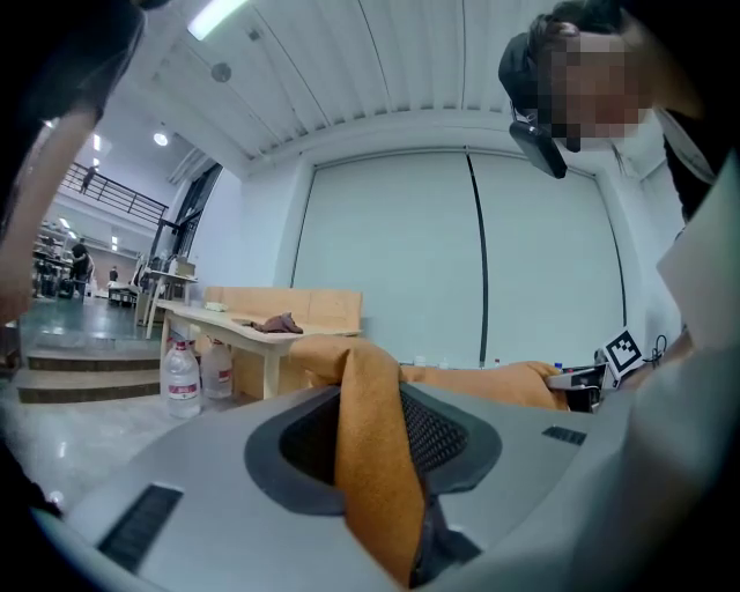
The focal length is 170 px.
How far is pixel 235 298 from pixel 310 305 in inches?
36.60

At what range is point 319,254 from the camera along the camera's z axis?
1.63 m

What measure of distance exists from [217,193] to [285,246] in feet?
7.53

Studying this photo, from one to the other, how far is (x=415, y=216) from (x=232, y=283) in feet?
6.56

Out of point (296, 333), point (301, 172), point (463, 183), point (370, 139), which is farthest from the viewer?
point (301, 172)

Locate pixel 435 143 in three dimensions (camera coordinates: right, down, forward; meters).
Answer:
(0.720, -1.596, 1.384)

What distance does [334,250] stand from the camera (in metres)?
1.59

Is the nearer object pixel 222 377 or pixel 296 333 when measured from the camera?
pixel 296 333

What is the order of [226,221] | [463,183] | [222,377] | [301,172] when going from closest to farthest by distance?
[222,377] → [463,183] → [301,172] → [226,221]

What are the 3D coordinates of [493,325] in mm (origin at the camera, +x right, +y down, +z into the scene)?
(945, 210, 1115)

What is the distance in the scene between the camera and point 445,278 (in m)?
1.27

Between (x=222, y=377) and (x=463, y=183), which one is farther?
(x=463, y=183)

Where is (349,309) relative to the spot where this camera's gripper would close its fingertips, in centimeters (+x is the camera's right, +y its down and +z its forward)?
(-12.1, 3.0, 109.3)

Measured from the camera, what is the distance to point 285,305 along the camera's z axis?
1.34 meters

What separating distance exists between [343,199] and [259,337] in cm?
167.4

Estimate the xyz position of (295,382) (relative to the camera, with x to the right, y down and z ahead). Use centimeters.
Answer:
(-53.0, 64.0, 118.2)

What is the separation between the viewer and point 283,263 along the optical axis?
1.57m

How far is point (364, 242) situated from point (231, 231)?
177.0 cm

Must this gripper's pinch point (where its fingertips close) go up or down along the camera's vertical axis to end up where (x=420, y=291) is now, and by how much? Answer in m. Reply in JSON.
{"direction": "up", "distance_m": 0.095}

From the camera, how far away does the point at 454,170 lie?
1.35 m

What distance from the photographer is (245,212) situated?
1.80 m

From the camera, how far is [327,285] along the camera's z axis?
156.0cm

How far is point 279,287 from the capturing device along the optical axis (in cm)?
153.7

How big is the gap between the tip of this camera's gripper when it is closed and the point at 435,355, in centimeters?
127.7

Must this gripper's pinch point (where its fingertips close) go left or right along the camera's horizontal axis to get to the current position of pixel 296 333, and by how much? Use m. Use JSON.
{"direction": "left", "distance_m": 0.228}

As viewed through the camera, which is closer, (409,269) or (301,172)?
(409,269)

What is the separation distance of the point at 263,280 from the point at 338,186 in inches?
49.70
